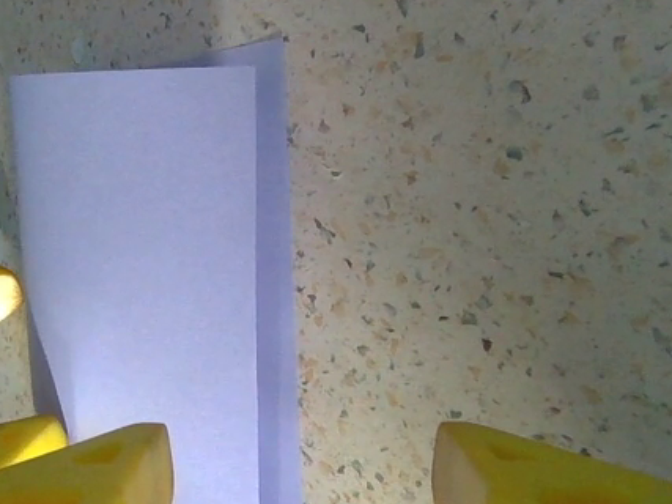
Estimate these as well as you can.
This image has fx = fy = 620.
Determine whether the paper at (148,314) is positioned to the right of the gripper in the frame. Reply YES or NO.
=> NO
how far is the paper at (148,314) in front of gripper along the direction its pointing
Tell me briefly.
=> Looking down the gripper's axis, the fingertips are behind the paper at (148,314) by 7.0 centimetres.
